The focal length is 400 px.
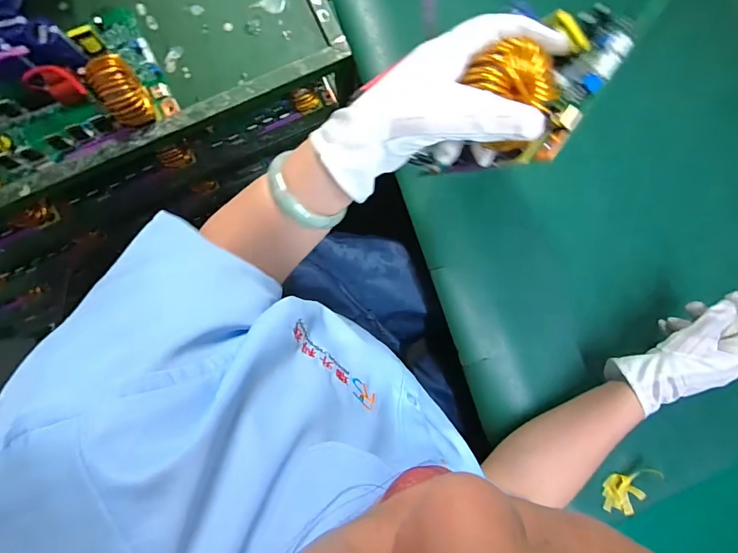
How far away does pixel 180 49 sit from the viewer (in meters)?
0.496

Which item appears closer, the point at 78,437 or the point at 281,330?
the point at 78,437

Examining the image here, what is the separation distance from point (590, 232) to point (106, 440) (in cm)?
52.3

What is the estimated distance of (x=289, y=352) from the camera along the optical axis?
0.250m

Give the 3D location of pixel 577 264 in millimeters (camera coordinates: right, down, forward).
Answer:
(266, -15, 493)

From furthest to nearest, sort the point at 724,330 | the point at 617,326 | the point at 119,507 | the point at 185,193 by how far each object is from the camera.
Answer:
1. the point at 185,193
2. the point at 617,326
3. the point at 724,330
4. the point at 119,507

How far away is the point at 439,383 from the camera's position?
0.558m

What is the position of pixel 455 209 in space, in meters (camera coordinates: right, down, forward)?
(0.115, -0.087, 0.523)

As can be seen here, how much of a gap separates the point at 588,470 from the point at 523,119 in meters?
0.382

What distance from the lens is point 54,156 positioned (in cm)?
47.7

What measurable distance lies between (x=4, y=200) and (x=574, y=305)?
2.171ft

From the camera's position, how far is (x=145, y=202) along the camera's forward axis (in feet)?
2.125

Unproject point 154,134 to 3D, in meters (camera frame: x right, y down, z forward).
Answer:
(-0.238, -0.159, 0.478)

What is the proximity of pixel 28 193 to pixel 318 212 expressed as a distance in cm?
36.3

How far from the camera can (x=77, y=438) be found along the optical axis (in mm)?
162

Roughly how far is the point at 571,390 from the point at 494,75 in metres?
0.391

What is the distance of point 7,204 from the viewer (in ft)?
1.542

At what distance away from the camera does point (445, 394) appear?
0.548 metres

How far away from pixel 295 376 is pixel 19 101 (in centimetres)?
48.6

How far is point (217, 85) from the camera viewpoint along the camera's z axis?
499mm

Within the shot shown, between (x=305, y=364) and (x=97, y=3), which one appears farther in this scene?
(x=97, y=3)

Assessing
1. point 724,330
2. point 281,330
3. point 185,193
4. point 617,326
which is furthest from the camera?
point 185,193
